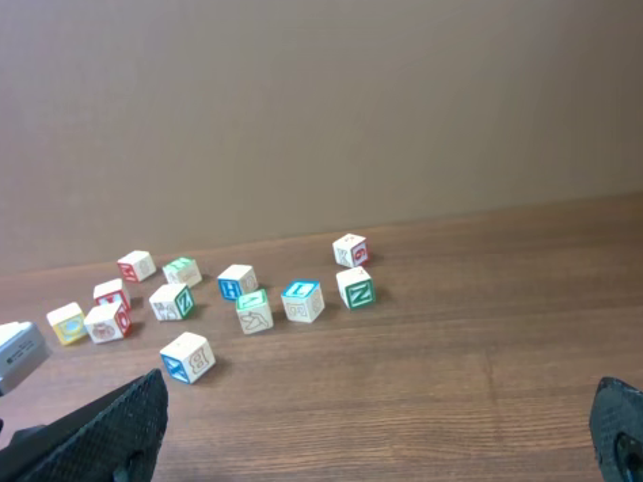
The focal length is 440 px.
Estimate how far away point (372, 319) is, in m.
0.432
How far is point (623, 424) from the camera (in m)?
0.082
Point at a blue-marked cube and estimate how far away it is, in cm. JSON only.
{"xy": [238, 280], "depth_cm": 49.2}
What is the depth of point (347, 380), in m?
0.363
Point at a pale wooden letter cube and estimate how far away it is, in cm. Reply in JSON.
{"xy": [65, 318], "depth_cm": 46.9}
